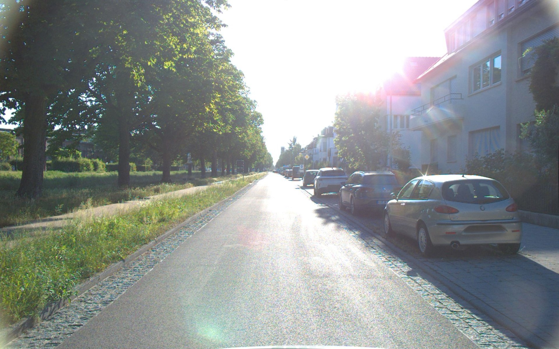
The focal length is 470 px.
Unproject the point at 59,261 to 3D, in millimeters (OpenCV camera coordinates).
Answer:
(-2939, 1119, 6151)

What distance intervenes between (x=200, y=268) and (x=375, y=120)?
3592 cm

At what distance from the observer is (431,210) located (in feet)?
27.3

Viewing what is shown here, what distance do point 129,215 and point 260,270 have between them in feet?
21.2

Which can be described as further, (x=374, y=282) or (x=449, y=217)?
(x=449, y=217)

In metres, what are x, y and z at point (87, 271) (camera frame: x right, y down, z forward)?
(-2.59, 1.25, 6.17)

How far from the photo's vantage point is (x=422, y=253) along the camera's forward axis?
857 cm

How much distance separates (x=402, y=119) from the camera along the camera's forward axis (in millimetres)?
50007

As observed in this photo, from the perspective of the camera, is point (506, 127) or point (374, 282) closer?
point (374, 282)

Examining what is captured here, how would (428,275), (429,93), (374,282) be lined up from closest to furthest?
(374,282)
(428,275)
(429,93)

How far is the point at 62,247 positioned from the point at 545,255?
777 cm

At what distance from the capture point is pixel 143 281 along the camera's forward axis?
6.39 m

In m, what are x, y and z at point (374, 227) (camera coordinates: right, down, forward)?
(2.31, 1.35, 11.93)

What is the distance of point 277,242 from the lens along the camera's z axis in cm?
973

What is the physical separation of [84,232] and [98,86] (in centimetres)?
1895

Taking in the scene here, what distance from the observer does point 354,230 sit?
11909 mm

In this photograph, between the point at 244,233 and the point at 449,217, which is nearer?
the point at 449,217

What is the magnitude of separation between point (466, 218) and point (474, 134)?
54.2 feet

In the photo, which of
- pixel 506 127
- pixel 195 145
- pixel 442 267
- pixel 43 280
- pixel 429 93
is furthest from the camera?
pixel 195 145

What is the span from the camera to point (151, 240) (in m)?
9.43

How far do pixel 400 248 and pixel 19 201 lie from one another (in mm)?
12076

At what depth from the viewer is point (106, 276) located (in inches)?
263

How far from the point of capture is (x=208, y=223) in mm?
12929
